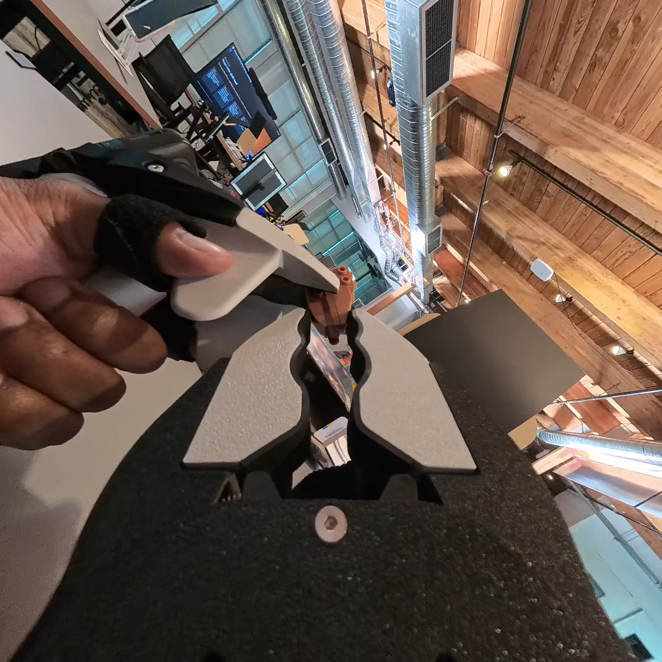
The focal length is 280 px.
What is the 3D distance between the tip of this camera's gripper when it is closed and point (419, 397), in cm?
7.4

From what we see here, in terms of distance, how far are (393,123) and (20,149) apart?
532.4 centimetres

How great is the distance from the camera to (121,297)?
122mm

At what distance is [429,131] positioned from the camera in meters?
2.96

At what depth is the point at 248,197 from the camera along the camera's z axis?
6.484 ft

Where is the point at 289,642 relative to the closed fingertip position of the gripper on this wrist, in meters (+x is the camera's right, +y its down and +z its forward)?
(-0.005, 0.051, -0.107)

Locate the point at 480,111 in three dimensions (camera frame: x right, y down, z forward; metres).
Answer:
(1.434, -2.111, 2.671)

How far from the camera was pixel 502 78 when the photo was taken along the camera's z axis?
2597 mm

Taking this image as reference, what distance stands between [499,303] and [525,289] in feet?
14.58

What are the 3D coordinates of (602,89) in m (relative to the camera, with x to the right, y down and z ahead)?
(2.022, -1.803, 2.071)

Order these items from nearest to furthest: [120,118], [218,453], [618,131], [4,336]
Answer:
1. [218,453]
2. [4,336]
3. [618,131]
4. [120,118]

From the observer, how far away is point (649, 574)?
4.47 meters

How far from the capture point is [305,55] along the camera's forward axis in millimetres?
4463

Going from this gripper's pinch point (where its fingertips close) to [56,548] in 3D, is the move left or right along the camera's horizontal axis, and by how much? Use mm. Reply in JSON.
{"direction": "left", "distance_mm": 140}

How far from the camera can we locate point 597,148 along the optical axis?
2132mm

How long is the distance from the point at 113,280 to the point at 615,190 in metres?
3.07

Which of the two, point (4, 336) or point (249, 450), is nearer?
point (249, 450)

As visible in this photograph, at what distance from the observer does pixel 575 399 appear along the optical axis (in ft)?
13.79

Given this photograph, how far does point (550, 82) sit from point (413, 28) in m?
1.27

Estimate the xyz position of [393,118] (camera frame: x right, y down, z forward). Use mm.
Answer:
(993, -3360, 4384)

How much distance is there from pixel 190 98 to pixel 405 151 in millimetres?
3115

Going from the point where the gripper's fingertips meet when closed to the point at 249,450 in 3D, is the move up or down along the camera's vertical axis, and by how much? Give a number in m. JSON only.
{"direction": "down", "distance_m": 0.037}

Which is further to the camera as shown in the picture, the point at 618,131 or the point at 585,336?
the point at 585,336

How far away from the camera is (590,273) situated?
3010mm

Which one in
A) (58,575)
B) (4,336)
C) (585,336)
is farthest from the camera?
(585,336)

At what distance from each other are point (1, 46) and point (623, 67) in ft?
10.52

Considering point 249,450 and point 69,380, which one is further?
point 69,380
